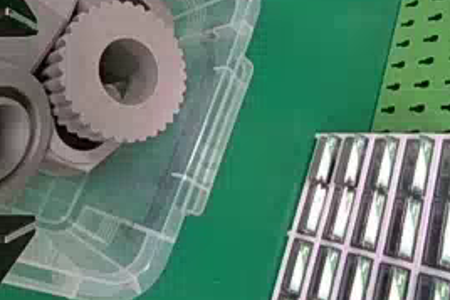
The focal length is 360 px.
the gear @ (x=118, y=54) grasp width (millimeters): 111
